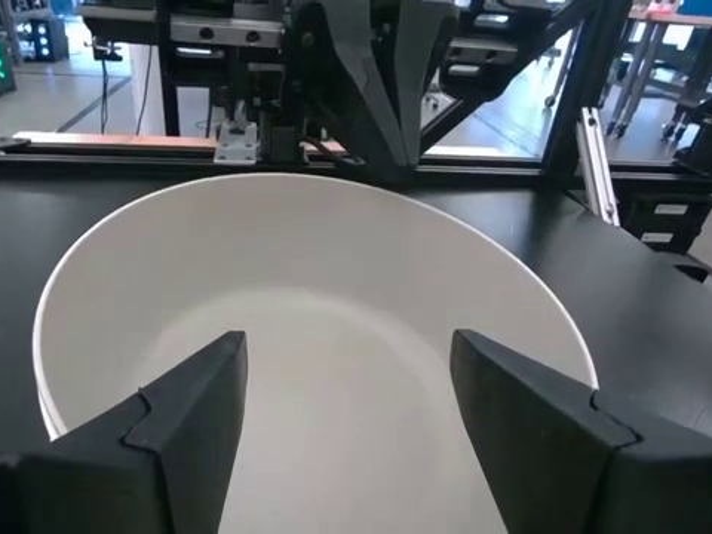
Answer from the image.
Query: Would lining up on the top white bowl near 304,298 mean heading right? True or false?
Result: false
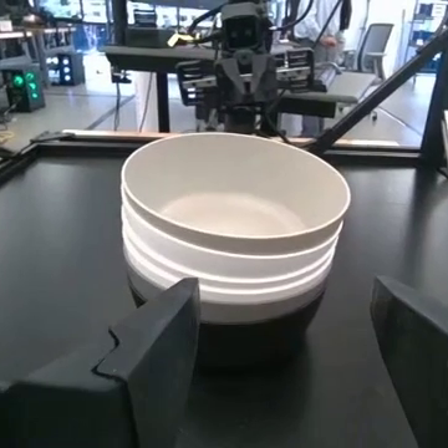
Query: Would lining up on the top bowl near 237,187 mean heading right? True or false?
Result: false
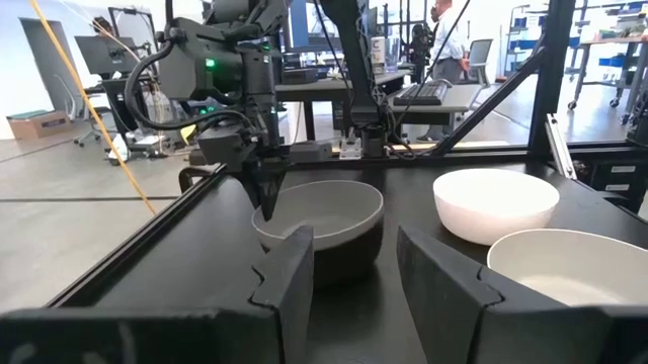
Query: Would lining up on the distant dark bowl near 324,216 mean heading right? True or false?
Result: false
